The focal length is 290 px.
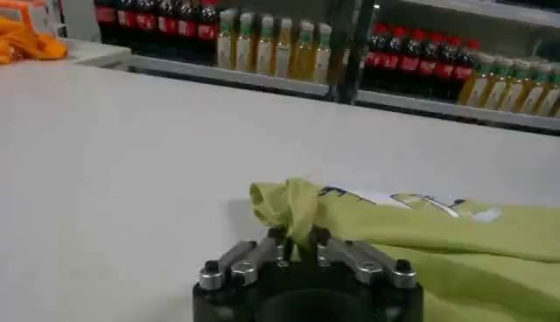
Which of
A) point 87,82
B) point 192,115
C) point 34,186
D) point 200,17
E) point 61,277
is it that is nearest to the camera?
point 61,277

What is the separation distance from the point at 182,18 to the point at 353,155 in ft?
2.965

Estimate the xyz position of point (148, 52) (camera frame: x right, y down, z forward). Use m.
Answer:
(-0.488, -0.414, 1.056)

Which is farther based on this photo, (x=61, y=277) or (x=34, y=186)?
(x=34, y=186)

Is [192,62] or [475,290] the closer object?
[475,290]

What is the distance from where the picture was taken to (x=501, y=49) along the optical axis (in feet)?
4.467

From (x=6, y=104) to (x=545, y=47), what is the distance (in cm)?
191.8

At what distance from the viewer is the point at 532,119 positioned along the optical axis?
1133 mm

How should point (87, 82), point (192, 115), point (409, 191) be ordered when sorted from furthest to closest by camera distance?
1. point (87, 82)
2. point (192, 115)
3. point (409, 191)

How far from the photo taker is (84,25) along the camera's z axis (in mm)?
1084

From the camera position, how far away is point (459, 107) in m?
1.137

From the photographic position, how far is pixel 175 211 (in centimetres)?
23.6

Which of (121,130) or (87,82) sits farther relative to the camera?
(87,82)

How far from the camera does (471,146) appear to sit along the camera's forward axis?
1.666 feet

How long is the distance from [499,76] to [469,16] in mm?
376

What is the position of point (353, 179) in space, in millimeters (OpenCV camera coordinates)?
(83, 17, 332)

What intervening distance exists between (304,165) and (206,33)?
0.876 metres

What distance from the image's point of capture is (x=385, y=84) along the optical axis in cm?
111.9

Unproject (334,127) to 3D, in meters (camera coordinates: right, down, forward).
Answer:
(0.090, -0.062, 0.483)

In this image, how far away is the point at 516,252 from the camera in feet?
0.803

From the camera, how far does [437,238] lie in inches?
9.63

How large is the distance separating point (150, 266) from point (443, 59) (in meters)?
1.216

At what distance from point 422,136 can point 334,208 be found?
327 mm
